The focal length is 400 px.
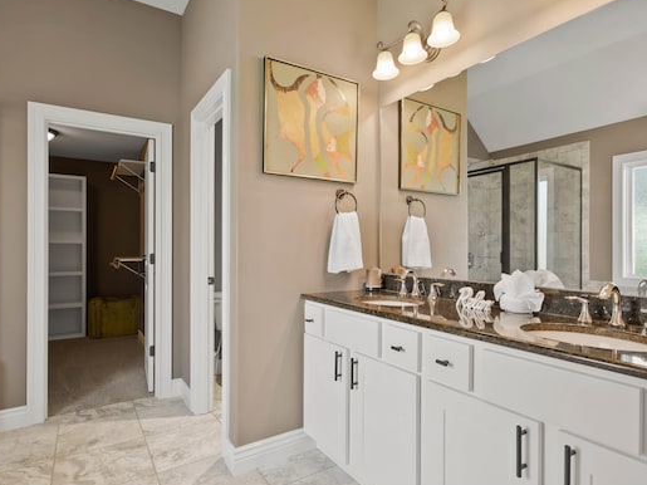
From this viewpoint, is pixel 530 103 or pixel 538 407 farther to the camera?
pixel 530 103

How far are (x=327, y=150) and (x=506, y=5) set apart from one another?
1.05 meters

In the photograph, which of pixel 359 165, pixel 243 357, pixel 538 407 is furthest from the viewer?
pixel 359 165

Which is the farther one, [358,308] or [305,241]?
[305,241]

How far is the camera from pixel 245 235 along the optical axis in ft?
6.58

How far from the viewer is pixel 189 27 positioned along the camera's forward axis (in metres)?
2.94

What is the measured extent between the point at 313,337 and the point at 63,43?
2.55 meters

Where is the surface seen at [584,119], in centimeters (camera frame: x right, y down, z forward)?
(100, -47, 153)

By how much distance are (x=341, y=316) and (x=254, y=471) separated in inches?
36.6

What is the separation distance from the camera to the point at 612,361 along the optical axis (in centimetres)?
91

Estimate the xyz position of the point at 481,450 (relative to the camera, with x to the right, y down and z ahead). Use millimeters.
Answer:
(487, 640, 1213)

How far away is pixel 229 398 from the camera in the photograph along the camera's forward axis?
2056 millimetres

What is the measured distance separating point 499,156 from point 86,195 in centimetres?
501

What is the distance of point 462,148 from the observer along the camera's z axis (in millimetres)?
2042

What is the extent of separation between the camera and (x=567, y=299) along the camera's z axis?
154cm

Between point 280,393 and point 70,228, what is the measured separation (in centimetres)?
422

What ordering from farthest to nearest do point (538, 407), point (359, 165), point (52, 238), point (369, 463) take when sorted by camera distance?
1. point (52, 238)
2. point (359, 165)
3. point (369, 463)
4. point (538, 407)

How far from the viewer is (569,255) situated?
61.4 inches

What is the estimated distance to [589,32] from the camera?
1519 mm

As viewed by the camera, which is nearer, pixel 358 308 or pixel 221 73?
pixel 358 308

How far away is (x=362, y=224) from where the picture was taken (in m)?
2.41

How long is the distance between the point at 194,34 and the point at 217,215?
1417 mm

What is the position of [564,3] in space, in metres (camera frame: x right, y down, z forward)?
(0.93, -0.92, 1.55)
